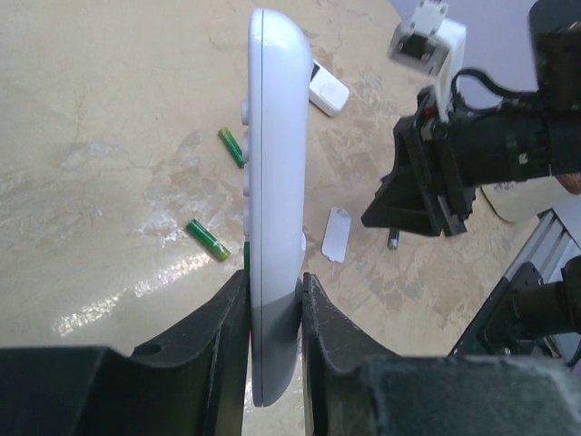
Question: Please tell me the depth of pixel [113, 110] as seen from the camera. Roughly is fine. Say it as you would aloud.
Answer: thirty-one centimetres

Question: Please tell me the depth of pixel [513, 203] as seen from the camera. Roughly is fine. Say it as you would aloud.
Answer: fifty-four centimetres

Question: Please tell me the depth of pixel [394, 208] as seen from the camera. Roughly is fine. Say it as you would aloud.
Answer: thirty-one centimetres

Question: Please tell me the depth of pixel [462, 183] as seen from the camera. Roughly is fine. Say it as you would aloud.
Answer: twenty-seven centimetres

Question: Please tell me the depth of pixel [99, 222] as seen from the camera. Roughly is fine. Say it as you would aloud.
Answer: twenty-seven centimetres

Question: Please tell me the depth of pixel [362, 35] as seen from the camera. Roughly is fine. Say it as you would aloud.
Answer: fifty-seven centimetres

